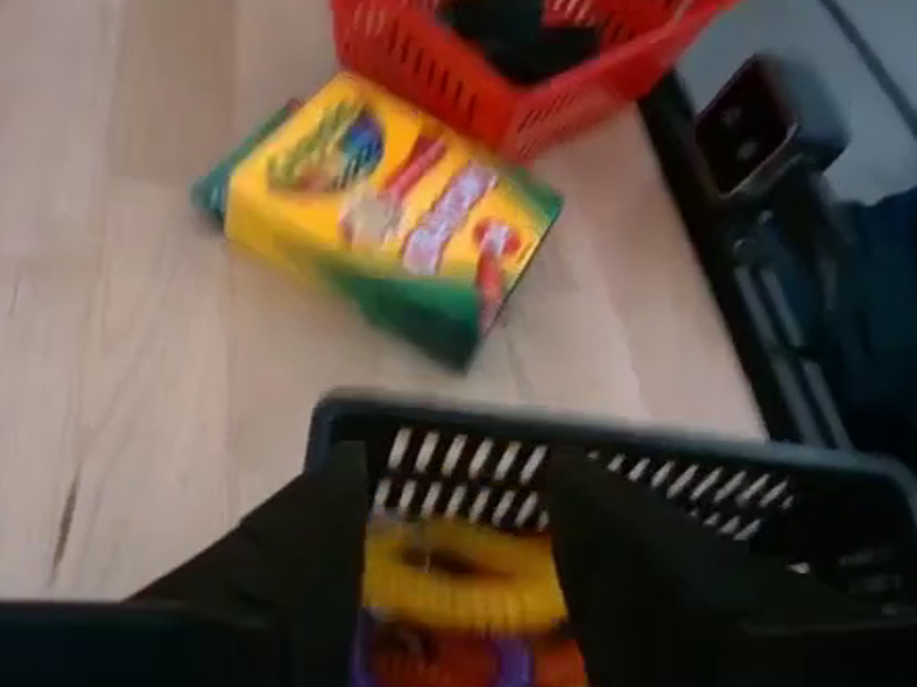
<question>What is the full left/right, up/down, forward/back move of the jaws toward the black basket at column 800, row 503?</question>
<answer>right by 4 in, down by 2 in, forward by 3 in</answer>
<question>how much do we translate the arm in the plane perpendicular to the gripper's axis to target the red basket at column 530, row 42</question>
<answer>right by 2 in, up by 3 in</answer>
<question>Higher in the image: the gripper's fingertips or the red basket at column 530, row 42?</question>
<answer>the red basket at column 530, row 42</answer>
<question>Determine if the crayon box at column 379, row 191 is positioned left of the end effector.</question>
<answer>yes</answer>
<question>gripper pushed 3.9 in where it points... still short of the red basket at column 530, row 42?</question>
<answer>yes</answer>
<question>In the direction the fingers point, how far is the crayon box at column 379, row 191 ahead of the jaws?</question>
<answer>about 5 in</answer>
